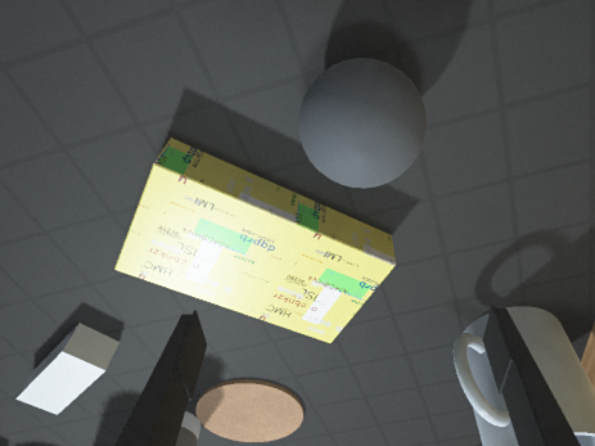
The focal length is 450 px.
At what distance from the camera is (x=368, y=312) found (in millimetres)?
368

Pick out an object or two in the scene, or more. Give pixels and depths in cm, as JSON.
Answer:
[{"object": "ball", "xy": [363, 122], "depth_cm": 19.9}, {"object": "mug", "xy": [559, 379], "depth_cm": 29.9}, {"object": "coaster", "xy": [249, 410], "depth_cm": 45.7}, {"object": "block", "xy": [68, 369], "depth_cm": 38.9}, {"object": "box", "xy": [252, 244], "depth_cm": 29.0}]

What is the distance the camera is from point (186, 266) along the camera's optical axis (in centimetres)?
30.5

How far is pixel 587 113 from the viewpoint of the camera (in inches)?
9.83

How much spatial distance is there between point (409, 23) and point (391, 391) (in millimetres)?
337

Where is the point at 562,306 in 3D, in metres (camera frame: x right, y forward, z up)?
(0.217, 0.349, -0.069)

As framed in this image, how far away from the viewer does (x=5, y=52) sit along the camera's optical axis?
26.1 centimetres

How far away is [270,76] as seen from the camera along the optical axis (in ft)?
0.84

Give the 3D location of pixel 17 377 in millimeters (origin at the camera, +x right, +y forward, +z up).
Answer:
(-248, 448, -137)

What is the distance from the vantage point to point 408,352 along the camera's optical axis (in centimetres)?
39.6

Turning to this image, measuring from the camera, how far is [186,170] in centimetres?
26.8

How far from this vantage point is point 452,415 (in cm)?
45.3
